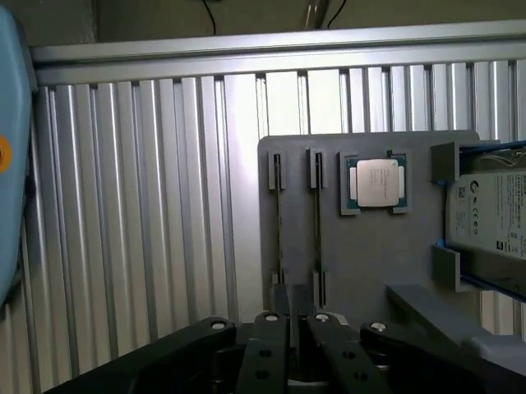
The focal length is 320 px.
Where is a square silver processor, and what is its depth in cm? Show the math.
Pixel: (376, 176)
Opposite edges: (378, 159), (378, 206)
Size in pixels = 206 - 159 = 47 px
Physical size ≈ 4.2 cm
Depth = focal length * physical size / size in pixels = 320 * 4.2 / 47 = 28.6 cm
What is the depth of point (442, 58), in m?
0.31
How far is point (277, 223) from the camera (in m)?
0.31
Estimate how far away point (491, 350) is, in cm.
17.0
